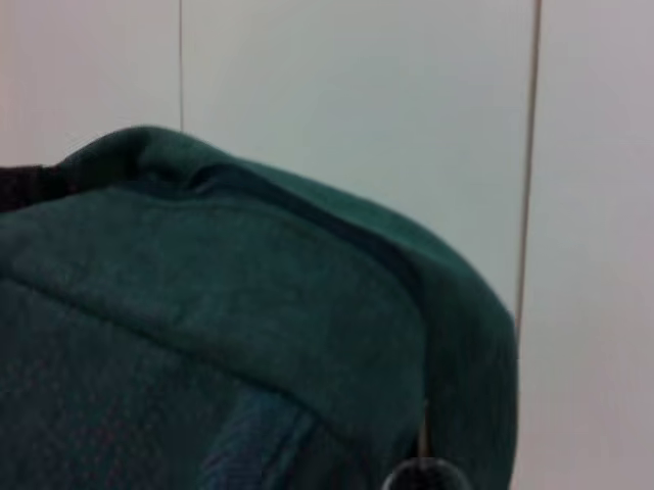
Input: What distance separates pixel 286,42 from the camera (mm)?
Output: 472 mm
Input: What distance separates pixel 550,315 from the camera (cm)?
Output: 35.2 cm
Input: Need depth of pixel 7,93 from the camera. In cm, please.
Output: 78.5 cm
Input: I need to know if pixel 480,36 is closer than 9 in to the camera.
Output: No
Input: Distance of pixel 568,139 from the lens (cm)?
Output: 33.8 cm
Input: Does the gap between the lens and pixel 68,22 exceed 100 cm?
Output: No
